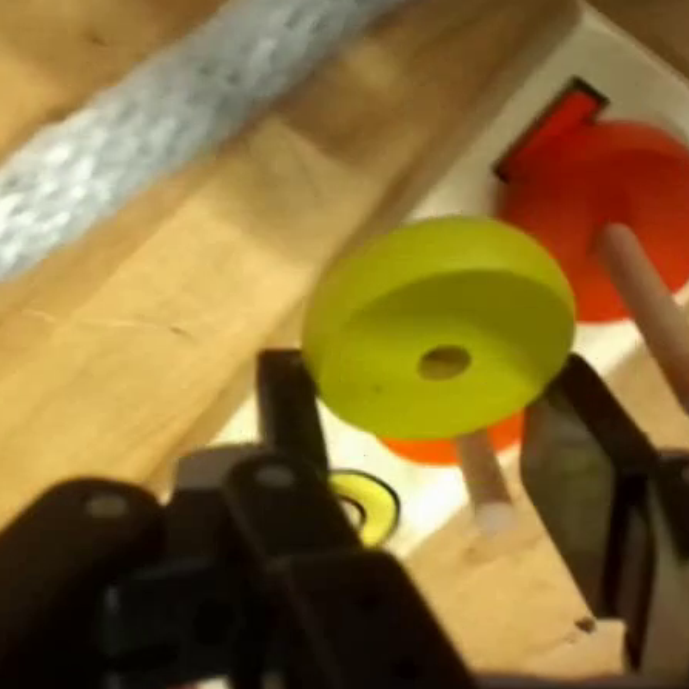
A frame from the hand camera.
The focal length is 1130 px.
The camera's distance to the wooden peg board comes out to 191 millimetres.
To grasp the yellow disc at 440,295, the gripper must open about 36 millimetres.
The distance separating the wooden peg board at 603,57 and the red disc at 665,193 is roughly 25 millimetres.
